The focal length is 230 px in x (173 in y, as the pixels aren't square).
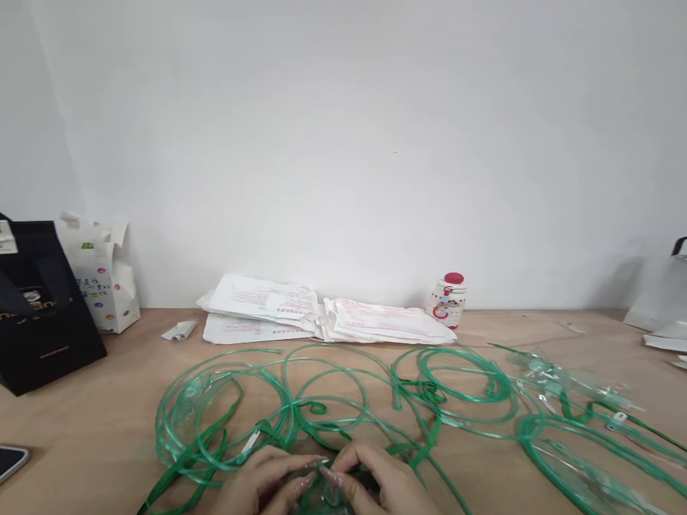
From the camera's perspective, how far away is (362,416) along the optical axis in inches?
12.54

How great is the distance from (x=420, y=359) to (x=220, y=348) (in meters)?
0.397

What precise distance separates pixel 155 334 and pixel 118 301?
12.3 centimetres

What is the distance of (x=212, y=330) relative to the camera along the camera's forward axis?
43.9 centimetres

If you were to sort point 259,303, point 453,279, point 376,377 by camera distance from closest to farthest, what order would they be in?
point 376,377, point 259,303, point 453,279

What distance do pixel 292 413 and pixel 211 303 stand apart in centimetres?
29.0

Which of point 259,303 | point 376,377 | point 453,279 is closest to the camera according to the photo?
point 376,377

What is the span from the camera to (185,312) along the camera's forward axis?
0.546m

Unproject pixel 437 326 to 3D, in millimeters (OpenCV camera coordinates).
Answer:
(201, 204, 543)

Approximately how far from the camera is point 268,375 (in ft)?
1.201

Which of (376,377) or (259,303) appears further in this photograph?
(259,303)

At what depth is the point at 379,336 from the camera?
18.57 inches

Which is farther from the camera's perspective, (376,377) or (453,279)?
(453,279)

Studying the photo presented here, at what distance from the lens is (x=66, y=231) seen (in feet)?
1.163

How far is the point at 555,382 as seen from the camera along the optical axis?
456mm

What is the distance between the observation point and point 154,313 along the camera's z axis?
52.3cm

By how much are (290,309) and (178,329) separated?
10.21 inches

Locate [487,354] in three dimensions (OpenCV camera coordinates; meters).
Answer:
(0.294, 0.270, 0.532)

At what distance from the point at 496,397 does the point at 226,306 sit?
51.2 centimetres

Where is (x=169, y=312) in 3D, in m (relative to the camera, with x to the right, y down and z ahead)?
(-0.475, 0.200, 0.542)

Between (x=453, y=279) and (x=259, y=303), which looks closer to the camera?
(x=259, y=303)

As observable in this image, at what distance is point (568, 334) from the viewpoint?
659 millimetres

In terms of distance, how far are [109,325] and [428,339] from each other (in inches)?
26.23
